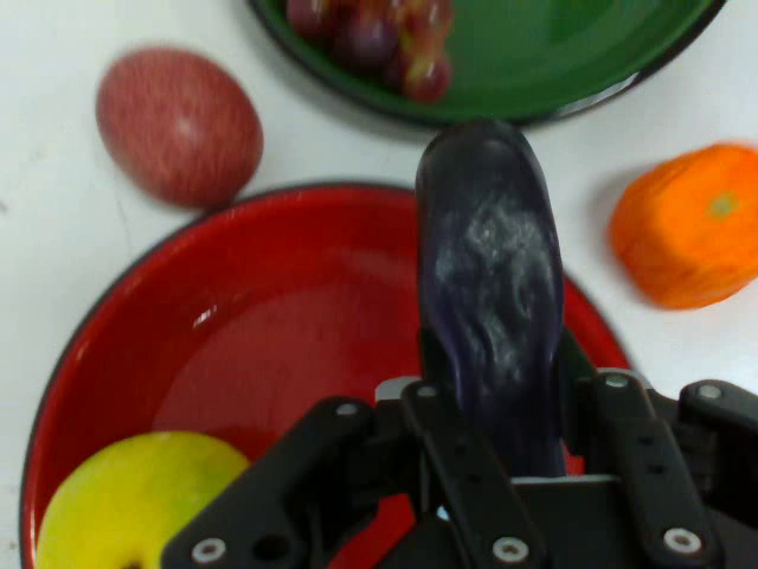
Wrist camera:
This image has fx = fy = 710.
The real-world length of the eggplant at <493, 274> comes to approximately 8.1 cm.
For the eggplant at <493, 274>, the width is 3.6 cm.
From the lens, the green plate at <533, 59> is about 30.6 cm away.
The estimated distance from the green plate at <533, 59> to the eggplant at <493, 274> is 16.3 cm.
